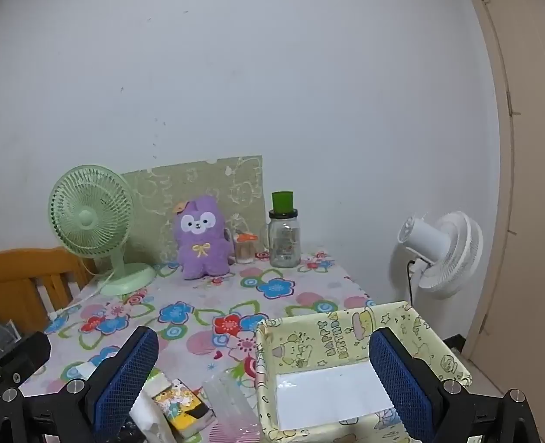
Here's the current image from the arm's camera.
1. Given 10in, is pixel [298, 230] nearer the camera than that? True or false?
False.
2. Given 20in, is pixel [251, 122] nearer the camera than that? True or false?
False.
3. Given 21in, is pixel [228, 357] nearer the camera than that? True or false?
True.
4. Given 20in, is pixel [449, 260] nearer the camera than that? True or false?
False.
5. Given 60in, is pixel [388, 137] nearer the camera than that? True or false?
True.
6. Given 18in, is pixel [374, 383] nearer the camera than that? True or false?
True.
